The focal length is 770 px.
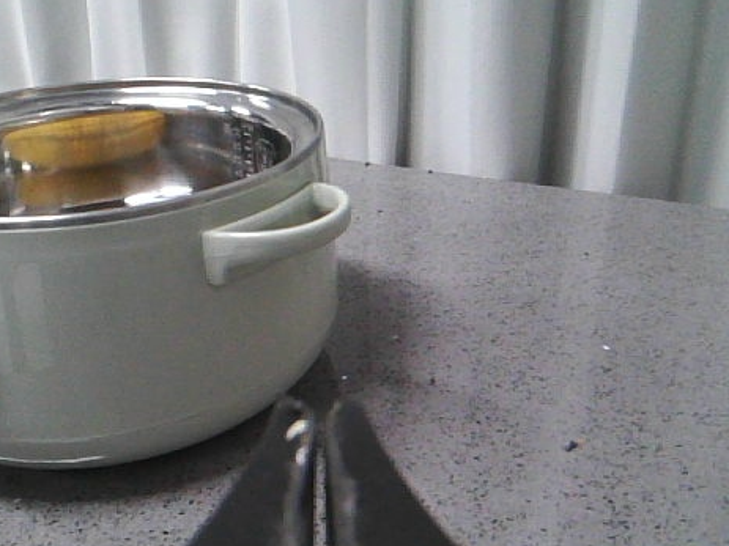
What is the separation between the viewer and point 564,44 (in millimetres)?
658

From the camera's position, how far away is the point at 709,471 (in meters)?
0.365

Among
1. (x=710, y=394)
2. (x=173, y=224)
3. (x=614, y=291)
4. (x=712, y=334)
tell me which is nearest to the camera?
(x=173, y=224)

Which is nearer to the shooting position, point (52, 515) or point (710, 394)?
point (52, 515)

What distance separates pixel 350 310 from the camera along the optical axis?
49.5 centimetres

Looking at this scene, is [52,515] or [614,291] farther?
[614,291]

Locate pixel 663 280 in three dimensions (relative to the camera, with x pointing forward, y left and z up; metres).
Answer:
(0.533, -0.200, -0.005)

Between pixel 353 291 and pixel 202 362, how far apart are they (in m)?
0.196

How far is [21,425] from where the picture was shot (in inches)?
12.91

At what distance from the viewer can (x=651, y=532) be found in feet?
1.086

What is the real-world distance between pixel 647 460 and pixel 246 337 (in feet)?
0.638

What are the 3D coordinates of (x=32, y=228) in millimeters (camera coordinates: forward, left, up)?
(291, 128, 17)

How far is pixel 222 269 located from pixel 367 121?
44.8 cm

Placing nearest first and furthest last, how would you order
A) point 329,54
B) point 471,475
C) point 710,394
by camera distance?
point 471,475 → point 710,394 → point 329,54

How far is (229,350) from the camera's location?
33.8 cm

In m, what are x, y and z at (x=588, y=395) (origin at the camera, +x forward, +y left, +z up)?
(0.415, -0.116, -0.064)

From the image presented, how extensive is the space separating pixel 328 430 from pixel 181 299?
0.221 metres

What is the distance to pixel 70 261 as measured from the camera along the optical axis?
29.6 cm

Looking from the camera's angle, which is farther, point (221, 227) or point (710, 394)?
point (710, 394)

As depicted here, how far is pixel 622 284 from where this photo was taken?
0.529 m

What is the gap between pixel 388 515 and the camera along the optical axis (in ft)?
0.269

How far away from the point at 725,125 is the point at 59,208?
0.510 metres

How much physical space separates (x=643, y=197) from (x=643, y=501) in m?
0.394
